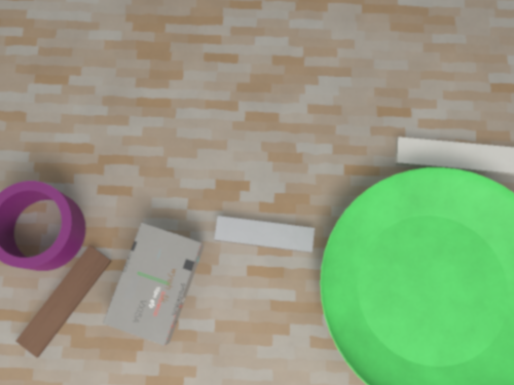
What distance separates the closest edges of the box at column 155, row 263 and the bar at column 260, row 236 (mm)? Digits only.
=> 14
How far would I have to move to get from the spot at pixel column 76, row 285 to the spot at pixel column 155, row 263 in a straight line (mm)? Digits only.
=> 106
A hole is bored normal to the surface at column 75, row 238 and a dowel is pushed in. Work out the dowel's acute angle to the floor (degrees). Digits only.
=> 0
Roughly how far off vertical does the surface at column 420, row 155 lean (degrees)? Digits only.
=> 90
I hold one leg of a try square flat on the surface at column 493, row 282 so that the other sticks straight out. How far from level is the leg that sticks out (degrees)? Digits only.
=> 90
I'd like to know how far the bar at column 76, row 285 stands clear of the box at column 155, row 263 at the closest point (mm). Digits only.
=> 26
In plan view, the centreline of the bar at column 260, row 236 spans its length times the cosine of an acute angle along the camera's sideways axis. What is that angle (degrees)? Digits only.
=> 7
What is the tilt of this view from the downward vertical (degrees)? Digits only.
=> 15
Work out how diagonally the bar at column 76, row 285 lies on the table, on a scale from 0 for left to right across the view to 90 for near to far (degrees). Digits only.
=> 55
